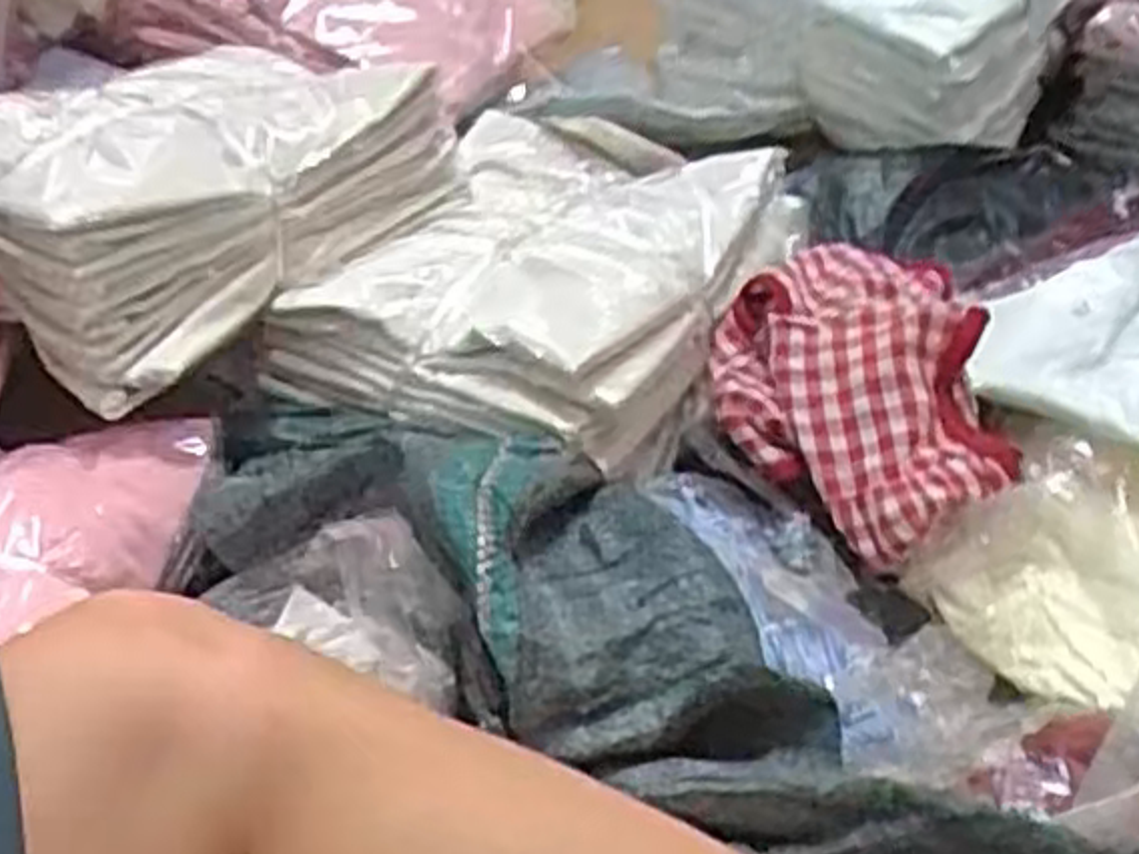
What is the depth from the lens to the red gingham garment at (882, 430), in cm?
72.8
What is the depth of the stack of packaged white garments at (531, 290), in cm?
81.7
